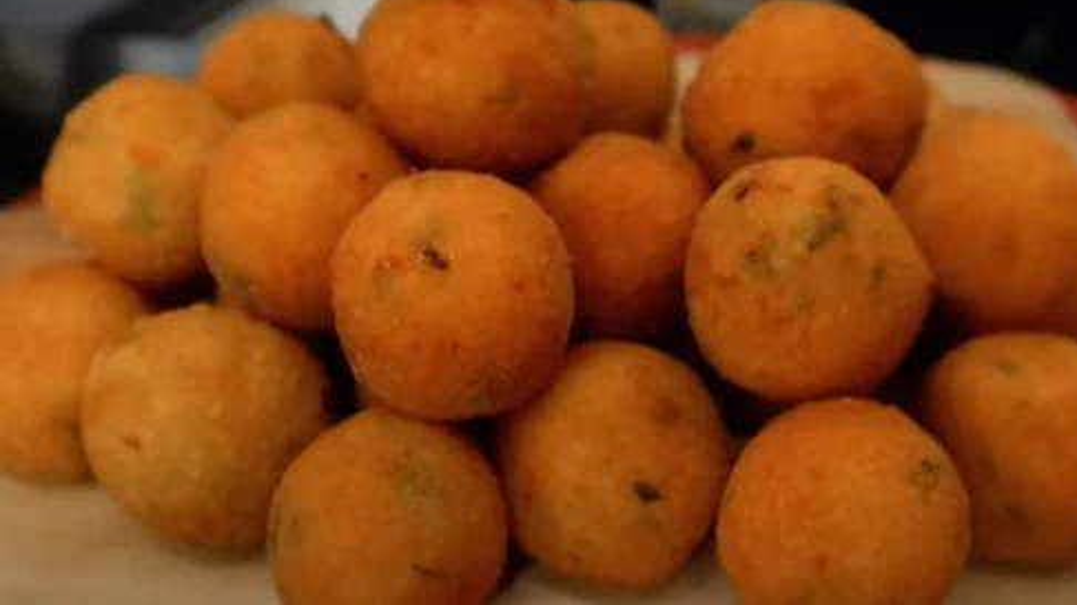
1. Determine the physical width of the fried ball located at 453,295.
0.041 meters.
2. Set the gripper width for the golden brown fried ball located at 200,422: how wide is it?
0.039 meters.
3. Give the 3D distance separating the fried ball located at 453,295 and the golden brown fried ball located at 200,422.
0.051 meters.
